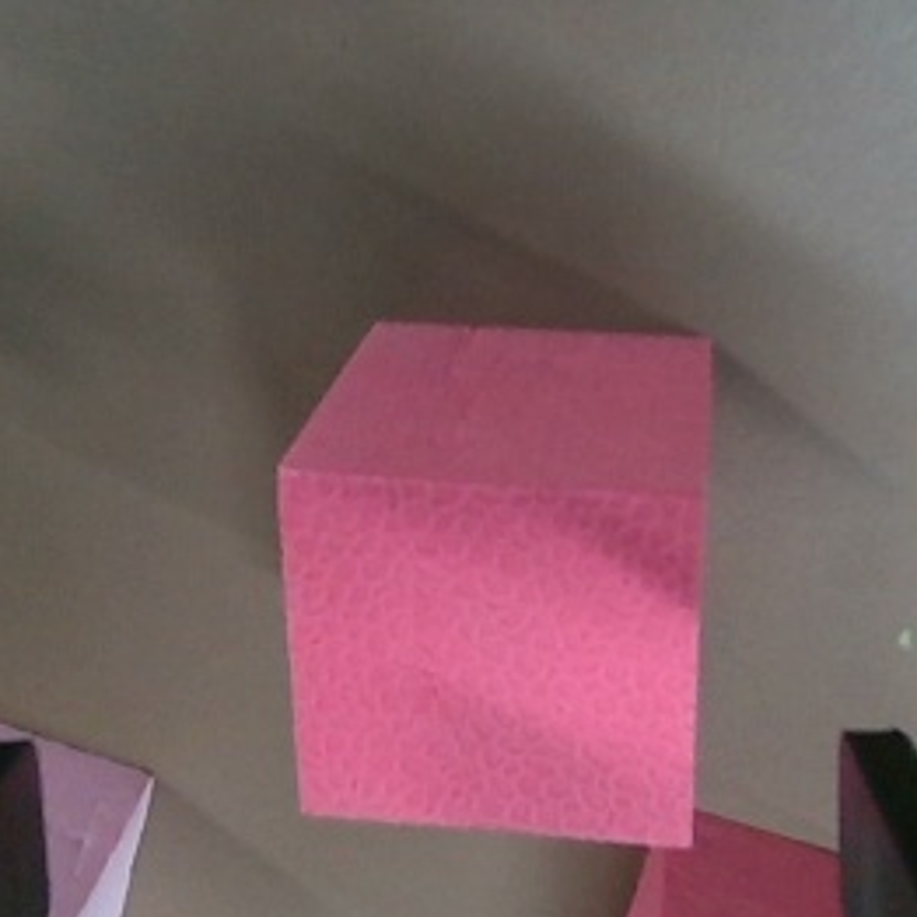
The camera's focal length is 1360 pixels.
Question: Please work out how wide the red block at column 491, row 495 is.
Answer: I'd estimate 59 millimeters.

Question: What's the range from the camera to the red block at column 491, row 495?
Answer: 187 millimeters from the camera.

